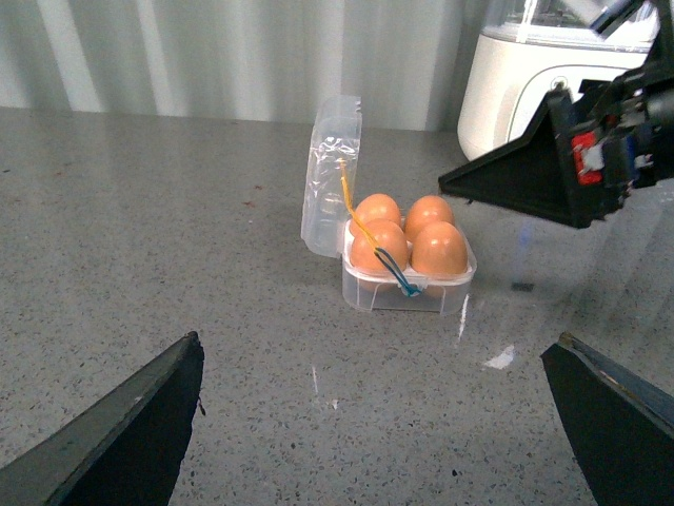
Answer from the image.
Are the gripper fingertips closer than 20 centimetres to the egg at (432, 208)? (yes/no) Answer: no
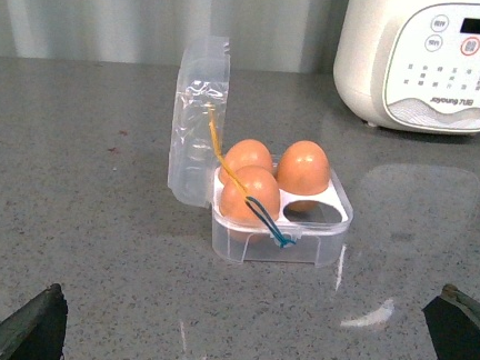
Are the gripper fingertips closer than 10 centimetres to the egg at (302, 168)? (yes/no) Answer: no
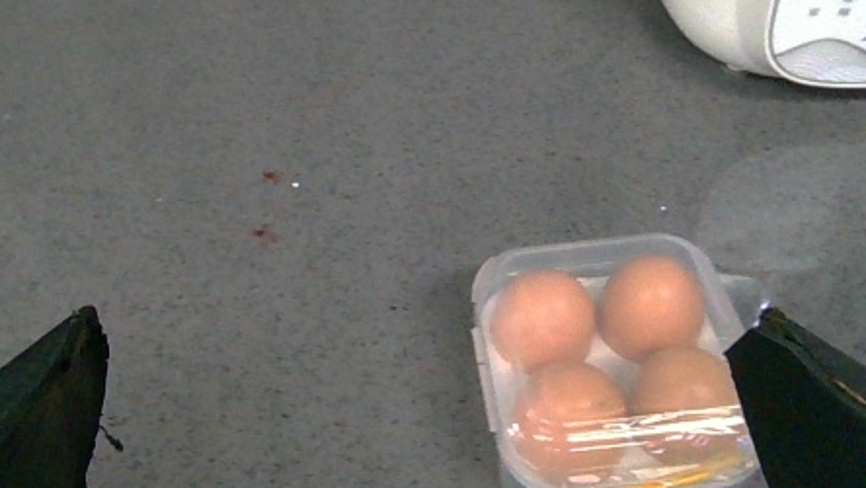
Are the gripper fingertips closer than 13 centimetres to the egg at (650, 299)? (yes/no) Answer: no
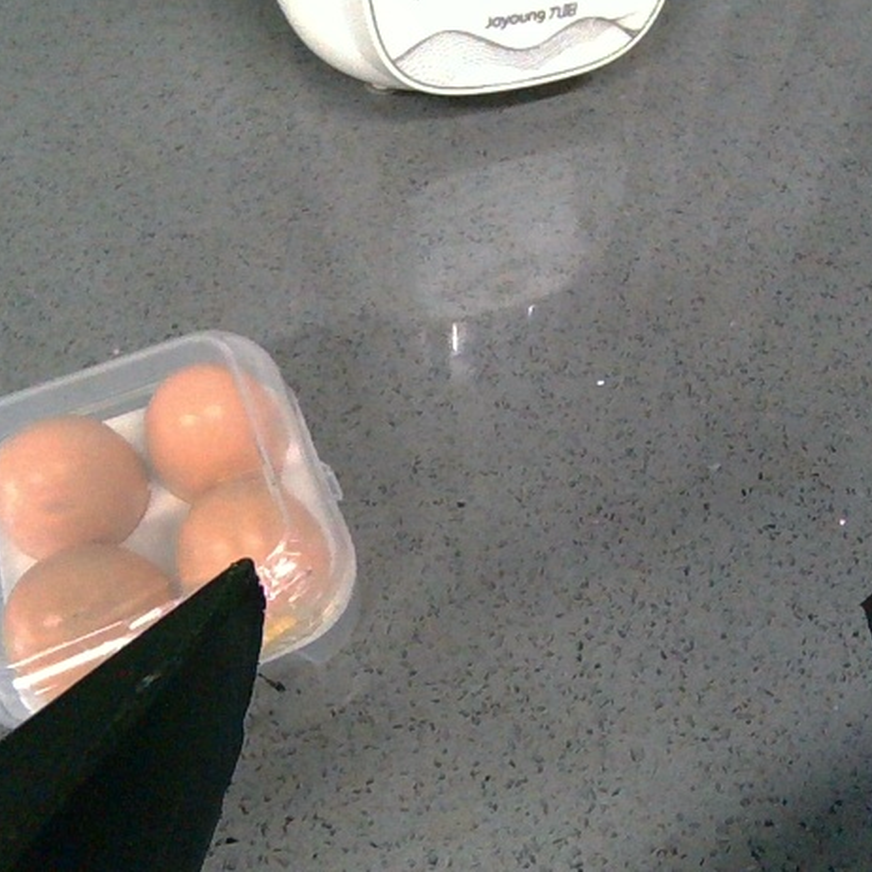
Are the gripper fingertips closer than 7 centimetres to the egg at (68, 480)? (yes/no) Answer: no
